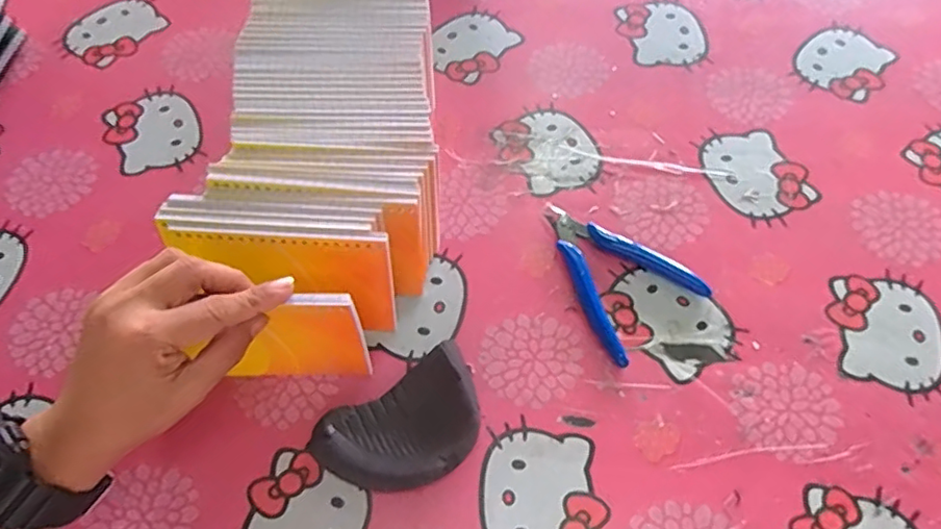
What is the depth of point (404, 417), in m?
0.357
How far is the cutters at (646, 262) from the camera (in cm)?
42.5
